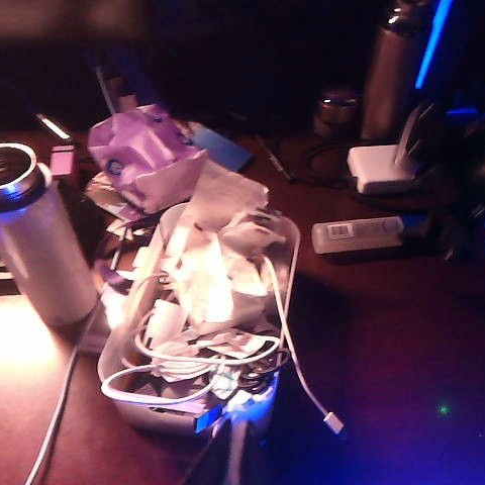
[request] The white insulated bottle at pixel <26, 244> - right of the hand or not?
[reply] nope
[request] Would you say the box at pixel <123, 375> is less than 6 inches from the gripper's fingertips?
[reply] nope
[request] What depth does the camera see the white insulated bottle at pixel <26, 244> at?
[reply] 15.7 inches
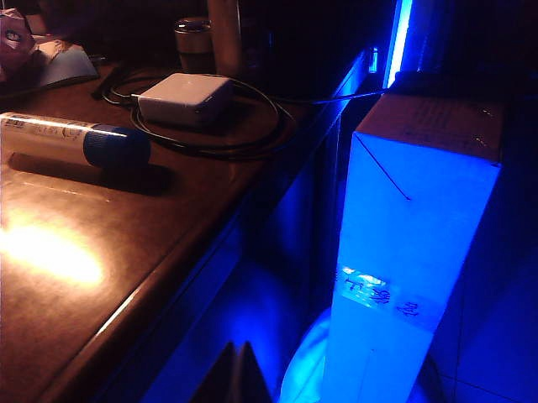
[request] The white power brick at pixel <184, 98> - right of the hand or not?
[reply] nope
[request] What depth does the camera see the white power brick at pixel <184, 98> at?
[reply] 15.9 inches
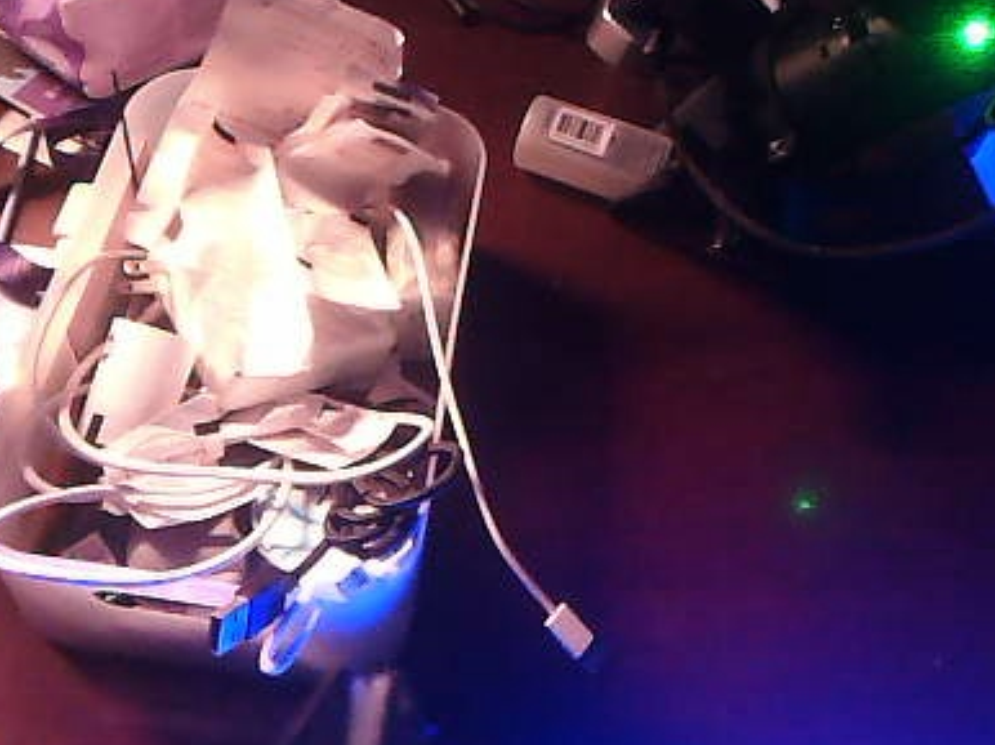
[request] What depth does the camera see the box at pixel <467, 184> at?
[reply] 19.6 inches
